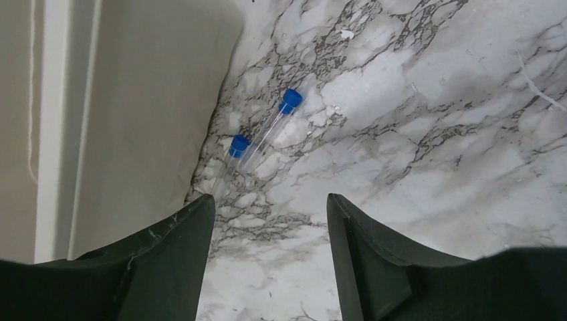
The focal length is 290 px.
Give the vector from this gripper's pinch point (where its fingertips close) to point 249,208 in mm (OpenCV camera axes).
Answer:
(-27, 22, 118)

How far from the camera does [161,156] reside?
19.9 centimetres

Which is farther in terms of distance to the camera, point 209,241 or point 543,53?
point 543,53

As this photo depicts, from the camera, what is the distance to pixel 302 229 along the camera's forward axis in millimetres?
251

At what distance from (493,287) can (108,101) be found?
0.477ft

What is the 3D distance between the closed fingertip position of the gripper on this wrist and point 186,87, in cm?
9.6

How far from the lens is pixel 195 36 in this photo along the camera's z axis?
168mm

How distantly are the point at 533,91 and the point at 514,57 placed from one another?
0.02 metres

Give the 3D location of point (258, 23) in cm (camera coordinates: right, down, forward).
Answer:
(-2.1, -10.6, 21.7)

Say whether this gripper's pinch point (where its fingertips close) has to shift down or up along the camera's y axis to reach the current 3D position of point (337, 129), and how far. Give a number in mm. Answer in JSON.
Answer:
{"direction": "up", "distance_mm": 45}

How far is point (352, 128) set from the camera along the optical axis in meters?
0.21

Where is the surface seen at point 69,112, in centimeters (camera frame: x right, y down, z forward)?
(-8.3, -2.0, 10.9)

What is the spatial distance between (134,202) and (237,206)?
9.7cm

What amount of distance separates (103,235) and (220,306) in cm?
18.9

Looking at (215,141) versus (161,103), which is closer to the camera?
(161,103)

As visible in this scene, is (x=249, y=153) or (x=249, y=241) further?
(x=249, y=241)

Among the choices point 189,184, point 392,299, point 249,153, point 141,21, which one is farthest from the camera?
point 189,184

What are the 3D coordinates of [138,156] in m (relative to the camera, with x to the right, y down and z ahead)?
(-0.088, -0.004, 0.171)

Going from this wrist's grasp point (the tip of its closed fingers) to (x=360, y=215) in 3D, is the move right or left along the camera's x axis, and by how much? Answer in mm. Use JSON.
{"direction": "right", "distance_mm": 36}

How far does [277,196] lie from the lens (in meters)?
0.25

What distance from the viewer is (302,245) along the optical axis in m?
0.26

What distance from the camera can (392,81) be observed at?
7.60 inches

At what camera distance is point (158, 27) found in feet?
0.45

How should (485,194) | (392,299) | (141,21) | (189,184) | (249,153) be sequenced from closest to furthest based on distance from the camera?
(392,299), (141,21), (485,194), (249,153), (189,184)

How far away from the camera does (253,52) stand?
0.738 feet

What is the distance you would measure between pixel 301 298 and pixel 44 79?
252 millimetres

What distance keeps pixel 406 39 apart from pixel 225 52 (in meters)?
0.12
